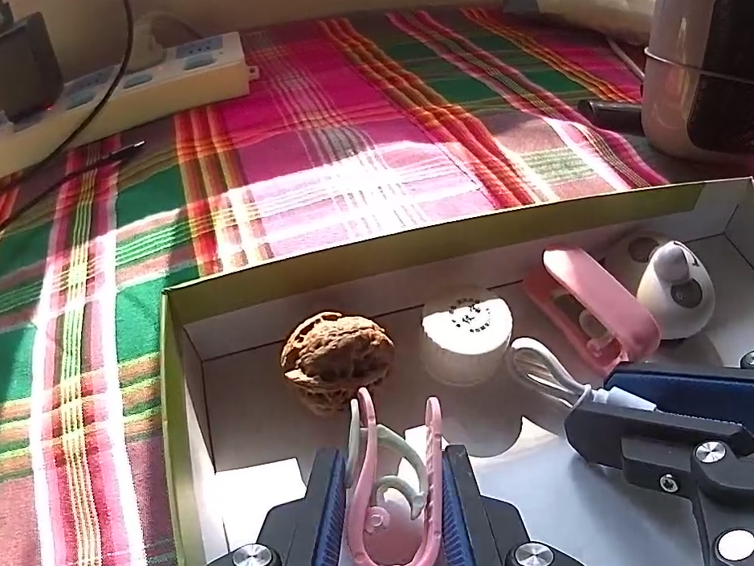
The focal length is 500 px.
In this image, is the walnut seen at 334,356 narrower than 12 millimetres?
No.

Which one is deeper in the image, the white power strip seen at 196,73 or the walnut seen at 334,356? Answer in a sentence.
Looking at the walnut seen at 334,356 and the white power strip seen at 196,73, the one further back is the white power strip.

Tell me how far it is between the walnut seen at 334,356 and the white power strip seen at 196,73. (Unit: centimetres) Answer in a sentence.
distance from the walnut seen at 334,356 to the white power strip seen at 196,73 is roughly 23 centimetres

